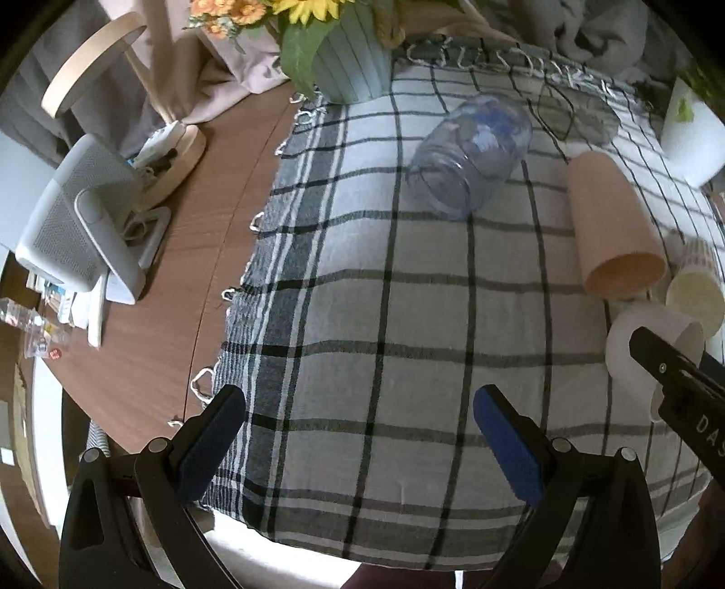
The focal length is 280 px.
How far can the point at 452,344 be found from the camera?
0.573ft

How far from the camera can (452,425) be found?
0.518 feet

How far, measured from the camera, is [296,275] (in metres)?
0.215

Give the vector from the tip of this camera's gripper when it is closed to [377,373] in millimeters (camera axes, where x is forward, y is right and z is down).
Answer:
(48, 12, 8)

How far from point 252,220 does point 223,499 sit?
25.4cm

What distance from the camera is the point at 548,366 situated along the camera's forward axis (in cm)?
15.4

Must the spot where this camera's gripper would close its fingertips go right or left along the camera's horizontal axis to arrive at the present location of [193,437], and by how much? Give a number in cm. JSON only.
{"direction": "left", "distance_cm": 5.0}

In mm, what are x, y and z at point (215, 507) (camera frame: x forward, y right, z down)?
(162, -119, 165)

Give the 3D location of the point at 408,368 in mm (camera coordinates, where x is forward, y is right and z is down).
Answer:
(176, 32, 39)

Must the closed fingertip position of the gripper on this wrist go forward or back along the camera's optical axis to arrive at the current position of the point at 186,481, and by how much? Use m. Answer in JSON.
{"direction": "back", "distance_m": 0.075}

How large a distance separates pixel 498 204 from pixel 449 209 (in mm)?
50

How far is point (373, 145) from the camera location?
24.9cm

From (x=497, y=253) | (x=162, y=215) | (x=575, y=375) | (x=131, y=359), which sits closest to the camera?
(x=575, y=375)

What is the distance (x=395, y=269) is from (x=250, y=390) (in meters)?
0.141

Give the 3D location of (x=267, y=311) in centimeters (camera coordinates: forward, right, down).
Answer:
(21.1, -7.2, 0.3)

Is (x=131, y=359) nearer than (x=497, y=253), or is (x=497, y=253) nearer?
(x=497, y=253)

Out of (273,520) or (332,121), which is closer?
(273,520)

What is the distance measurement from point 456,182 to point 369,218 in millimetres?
79

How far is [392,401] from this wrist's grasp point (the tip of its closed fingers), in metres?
0.053

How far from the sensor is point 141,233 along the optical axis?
29.9 cm

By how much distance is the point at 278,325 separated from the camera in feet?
0.671

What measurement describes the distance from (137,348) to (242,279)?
167 mm

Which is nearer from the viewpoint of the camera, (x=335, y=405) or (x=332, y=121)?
(x=335, y=405)

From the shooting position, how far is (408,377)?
174mm

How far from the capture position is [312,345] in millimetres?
194

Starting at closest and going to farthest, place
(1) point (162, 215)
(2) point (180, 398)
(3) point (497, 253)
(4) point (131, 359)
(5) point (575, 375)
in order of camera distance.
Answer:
1. (5) point (575, 375)
2. (3) point (497, 253)
3. (2) point (180, 398)
4. (4) point (131, 359)
5. (1) point (162, 215)

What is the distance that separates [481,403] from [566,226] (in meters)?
0.186
